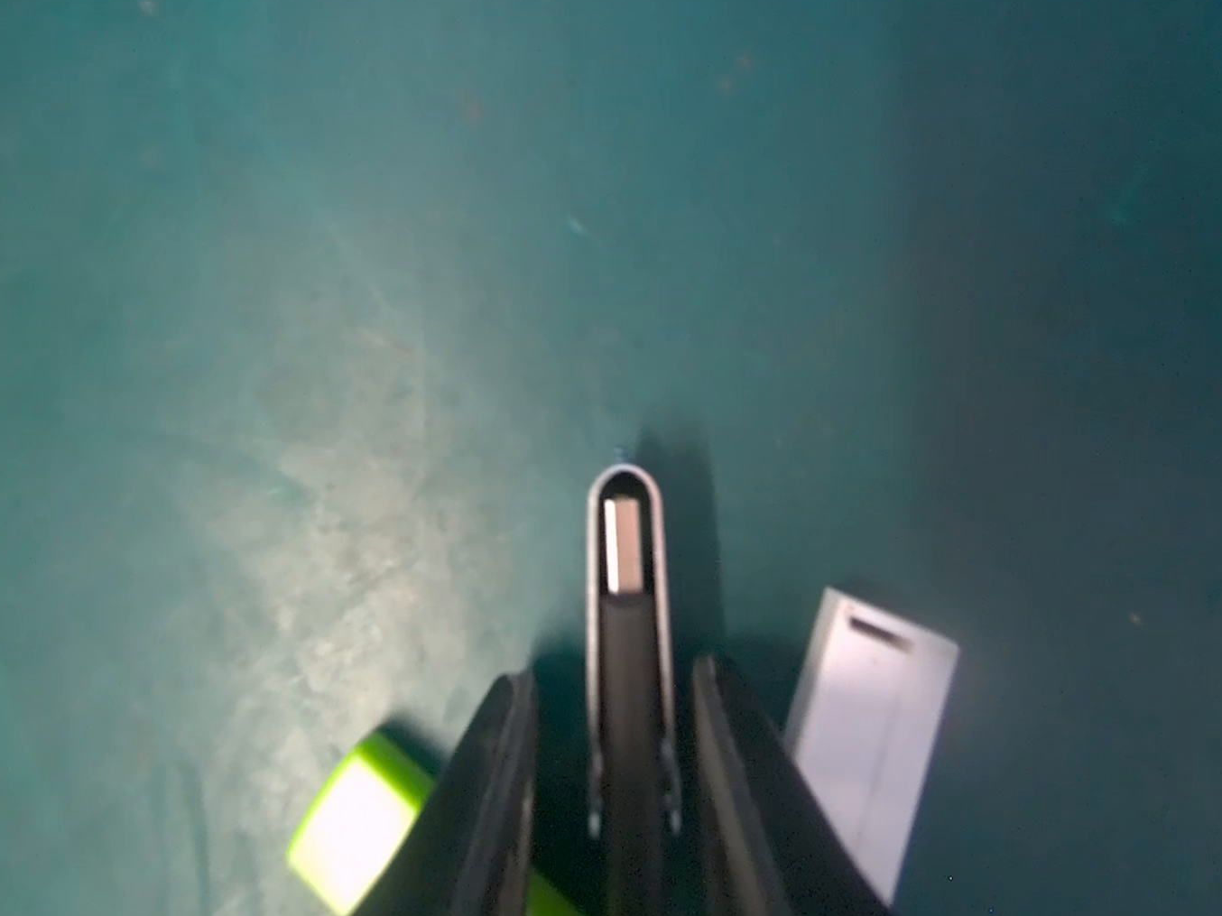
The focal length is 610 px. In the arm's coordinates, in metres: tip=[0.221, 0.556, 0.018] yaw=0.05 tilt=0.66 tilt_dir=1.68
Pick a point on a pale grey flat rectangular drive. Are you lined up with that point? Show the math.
Pale grey flat rectangular drive: pixel (873, 728)
Spot straight below the gripper: (599, 723)
Gap right in the picture ~ 0.042 m
Gap up in the picture ~ 0.000 m
Picture right, in the arm's axes = (cos(yaw), sin(yaw)) = (cos(0.05), sin(0.05)) = (0.999, 0.050)
Picture up, in the arm's axes = (-sin(yaw), cos(yaw)) = (-0.050, 0.999)
Move = gap right * picture right + gap up * picture up = 0.042 * (0.999, 0.050) + 0.000 * (-0.050, 0.999) = (0.042, 0.002) m
New position = tip + move = (0.221, 0.556) + (0.042, 0.002) = (0.263, 0.558) m
Distance to move = sqrt(0.042**2 + 0.002**2) = 0.042 m
Lined up (within 0.02 m)? 0.042 >= 0.02, so no
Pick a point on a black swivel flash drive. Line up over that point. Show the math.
Black swivel flash drive: pixel (624, 655)
Spot straight below the gripper: (599, 723)
Gap right in the picture ~ 0.004 m
Gap up in the picture ~ 0.011 m
Picture right, in the arm's axes = (cos(yaw), sin(yaw)) = (cos(0.05), sin(0.05)) = (0.999, 0.050)
Picture up, in the arm's axes = (-sin(yaw), cos(yaw)) = (-0.050, 0.999)
Move = gap right * picture right + gap up * picture up = 0.004 * (0.999, 0.050) + 0.011 * (-0.050, 0.999) = (0.003, 0.011) m
New position = tip + move = (0.221, 0.556) + (0.003, 0.011) = (0.224, 0.567) m
Distance to move = sqrt(0.003**2 + 0.011**2) = 0.011 m
Lined up before the move (within 0.02 m)? 0.011 < 0.02, so yes
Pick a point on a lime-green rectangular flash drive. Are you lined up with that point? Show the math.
Lime-green rectangular flash drive: pixel (356, 828)
Spot straight below the gripper: (599, 723)
Gap right in the picture ~ -0.036 m
Gap up in the picture ~ -0.012 m
Picture right, in the arm's axes = (cos(yaw), sin(yaw)) = (cos(0.05), sin(0.05)) = (0.999, 0.050)
Picture up, in the arm's axes = (-sin(yaw), cos(yaw)) = (-0.050, 0.999)
Move = gap right * picture right + gap up * picture up = -0.036 * (0.999, 0.050) + (-0.012) * (-0.050, 0.999) = (-0.035, -0.014) m
New position = tip + move = (0.221, 0.556) + (-0.035, -0.014) = (0.186, 0.542) m
Distance to move = sqrt((-0.035)**2 + (-0.014)**2) = 0.038 m
Lined up (within 0.02 m)? 0.038 >= 0.02, so no
